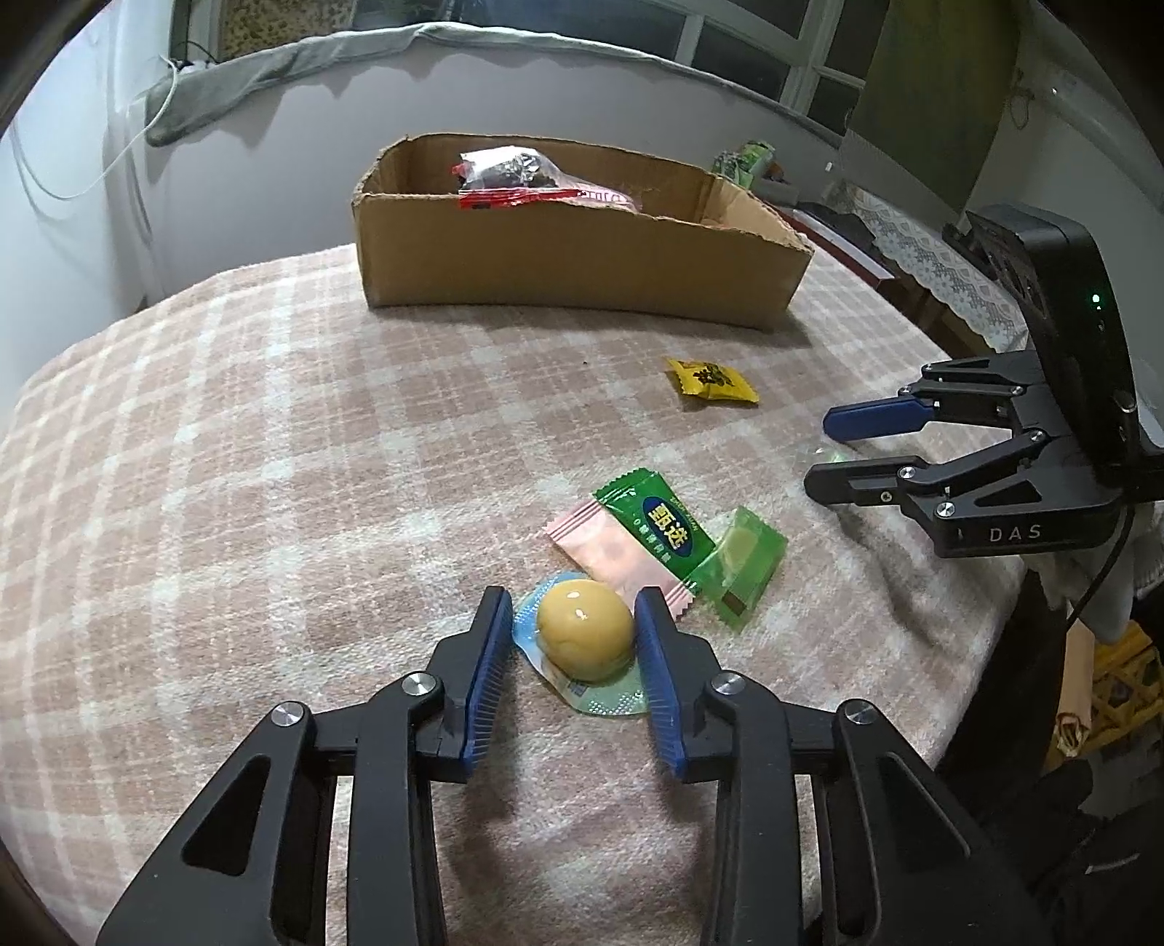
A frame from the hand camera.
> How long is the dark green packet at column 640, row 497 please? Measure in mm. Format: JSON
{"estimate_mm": 40}
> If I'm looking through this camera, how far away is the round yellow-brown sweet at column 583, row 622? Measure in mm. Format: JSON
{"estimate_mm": 110}
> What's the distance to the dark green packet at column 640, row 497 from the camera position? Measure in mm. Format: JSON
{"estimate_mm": 150}
